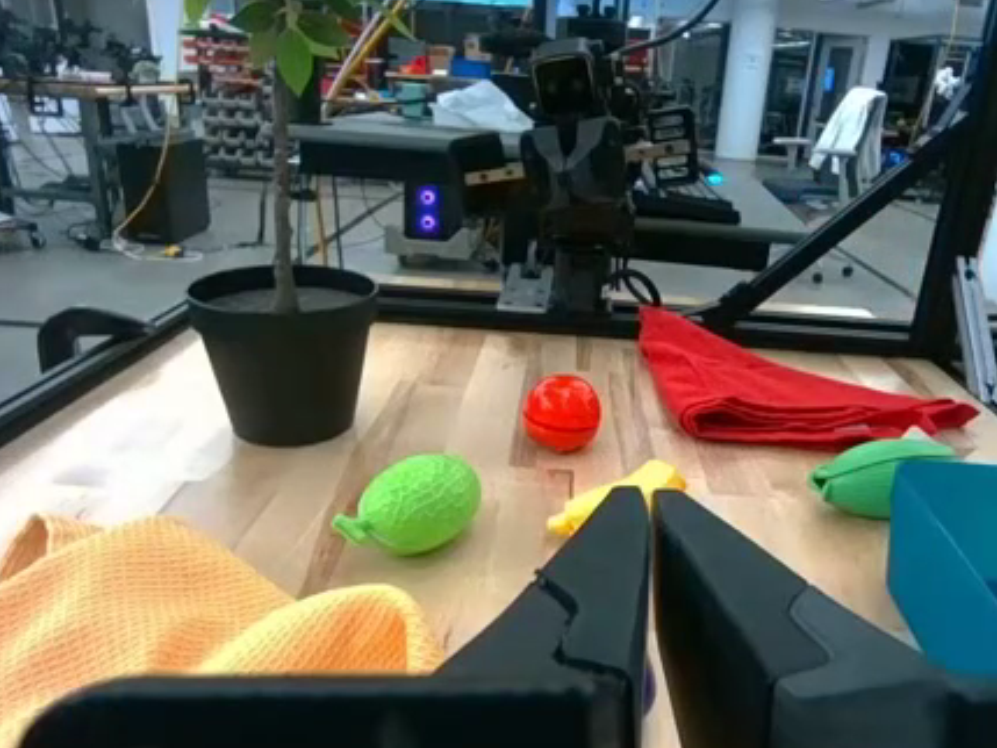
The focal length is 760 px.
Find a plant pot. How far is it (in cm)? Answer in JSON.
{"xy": [287, 356], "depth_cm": 47.5}
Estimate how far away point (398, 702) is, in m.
0.04
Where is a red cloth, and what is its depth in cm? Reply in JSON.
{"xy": [742, 400], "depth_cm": 57.3}
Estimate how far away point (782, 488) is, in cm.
50.1
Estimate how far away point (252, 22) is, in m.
0.43
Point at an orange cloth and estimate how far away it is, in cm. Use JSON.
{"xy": [126, 600], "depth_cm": 31.1}
